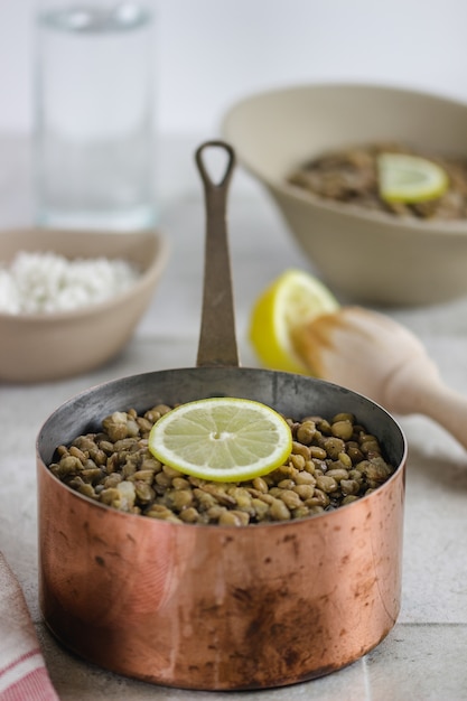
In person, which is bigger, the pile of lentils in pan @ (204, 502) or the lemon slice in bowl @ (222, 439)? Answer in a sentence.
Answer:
Between the lemon slice in bowl @ (222, 439) and the pile of lentils in pan @ (204, 502), the bigger item is the pile of lentils in pan.
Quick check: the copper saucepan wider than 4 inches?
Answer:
Yes
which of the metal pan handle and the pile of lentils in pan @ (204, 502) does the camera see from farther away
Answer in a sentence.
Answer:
From the camera's viewpoint, the farther of the metal pan handle and the pile of lentils in pan @ (204, 502) is the metal pan handle.
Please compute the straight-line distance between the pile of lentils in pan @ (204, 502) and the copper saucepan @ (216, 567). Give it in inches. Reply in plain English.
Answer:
Straight-line distance, the pile of lentils in pan @ (204, 502) to the copper saucepan @ (216, 567): 1.4 inches.
